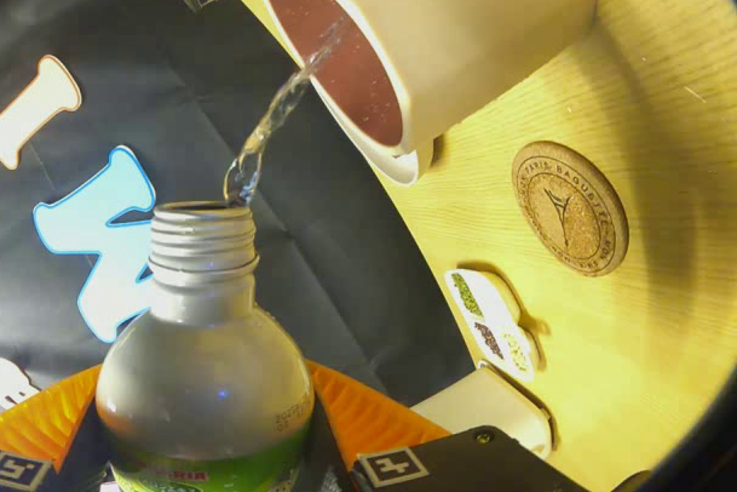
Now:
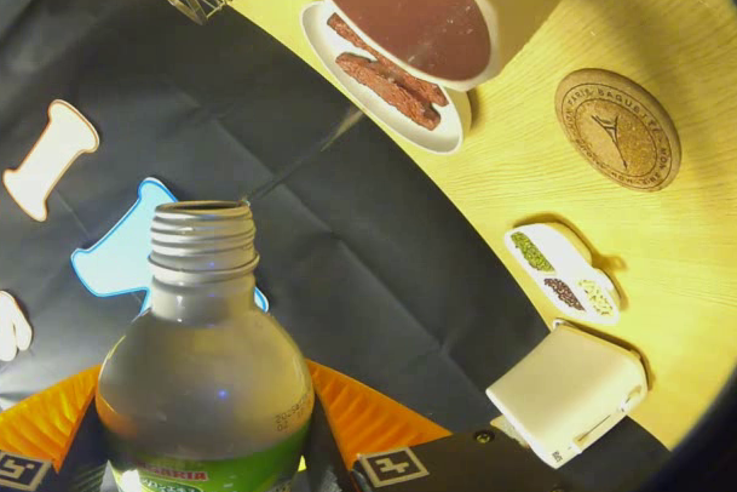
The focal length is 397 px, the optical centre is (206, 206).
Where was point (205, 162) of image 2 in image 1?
[178, 141]
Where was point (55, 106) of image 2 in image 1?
[45, 60]
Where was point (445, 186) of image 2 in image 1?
[402, 211]
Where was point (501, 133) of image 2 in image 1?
[457, 179]
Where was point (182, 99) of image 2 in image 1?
[169, 76]
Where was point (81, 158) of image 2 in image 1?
[61, 114]
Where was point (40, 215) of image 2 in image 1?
[11, 163]
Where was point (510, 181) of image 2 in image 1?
[458, 223]
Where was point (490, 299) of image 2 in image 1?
[424, 326]
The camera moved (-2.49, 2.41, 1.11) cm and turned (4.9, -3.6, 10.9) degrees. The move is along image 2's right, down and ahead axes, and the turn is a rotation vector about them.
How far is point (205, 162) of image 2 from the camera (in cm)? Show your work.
Same point in image 1: (178, 141)
Lens distortion: too large to triangulate
Depth by eye ≈ 68.9 cm
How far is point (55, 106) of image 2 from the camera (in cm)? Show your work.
Same point in image 1: (45, 60)
Lens distortion: too large to triangulate
Depth by eye ≈ 82.1 cm
